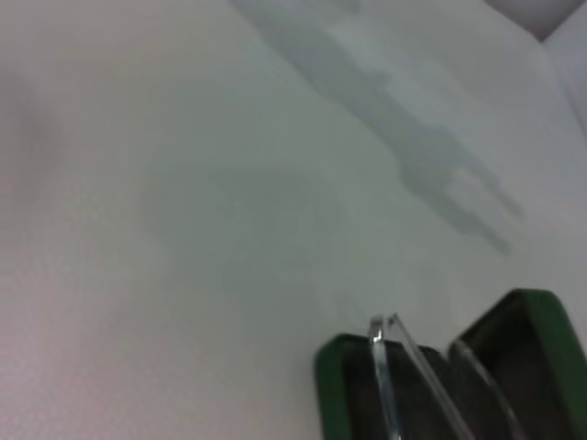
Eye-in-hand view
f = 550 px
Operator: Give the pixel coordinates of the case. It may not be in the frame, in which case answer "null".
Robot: (532, 316)
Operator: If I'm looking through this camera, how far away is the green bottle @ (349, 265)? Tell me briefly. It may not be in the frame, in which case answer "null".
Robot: null
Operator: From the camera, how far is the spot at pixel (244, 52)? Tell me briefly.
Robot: It's about 12.3 inches away.
